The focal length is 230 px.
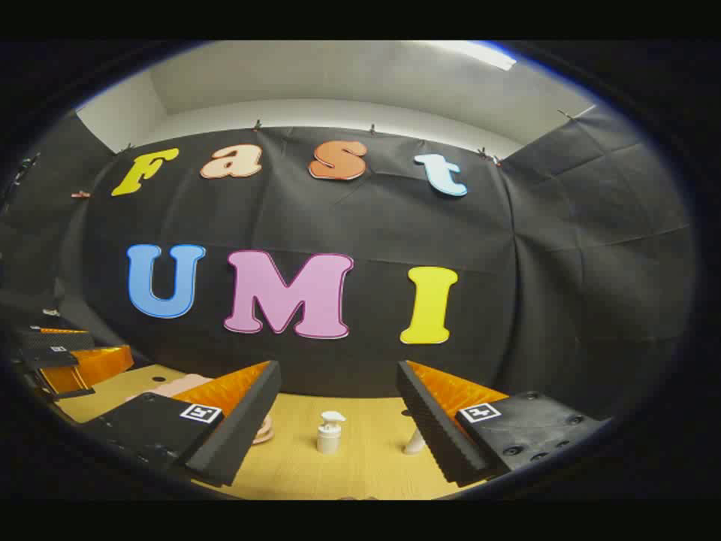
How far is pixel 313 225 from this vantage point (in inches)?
24.88

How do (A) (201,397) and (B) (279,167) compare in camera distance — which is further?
(B) (279,167)

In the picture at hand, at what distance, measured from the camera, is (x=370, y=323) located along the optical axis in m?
0.63

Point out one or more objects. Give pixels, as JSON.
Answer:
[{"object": "wooden table", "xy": [365, 466]}]

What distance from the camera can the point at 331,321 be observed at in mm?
610

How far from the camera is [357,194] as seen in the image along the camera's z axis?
66.2 centimetres

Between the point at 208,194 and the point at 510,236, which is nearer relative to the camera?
the point at 208,194

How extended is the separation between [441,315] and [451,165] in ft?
2.07

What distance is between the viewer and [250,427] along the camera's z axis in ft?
0.22

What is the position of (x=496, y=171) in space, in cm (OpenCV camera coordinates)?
(63.8, -52.4, 76.9)

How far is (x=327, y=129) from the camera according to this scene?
0.69 metres

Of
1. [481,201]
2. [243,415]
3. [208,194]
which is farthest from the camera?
[481,201]

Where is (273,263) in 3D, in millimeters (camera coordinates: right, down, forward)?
(-241, -25, 601)

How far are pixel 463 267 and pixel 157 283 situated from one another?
1.03 metres

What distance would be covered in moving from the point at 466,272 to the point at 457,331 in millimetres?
219

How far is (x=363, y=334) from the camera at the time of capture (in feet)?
2.04

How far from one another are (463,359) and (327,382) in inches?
18.46

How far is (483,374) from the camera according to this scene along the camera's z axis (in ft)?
2.21
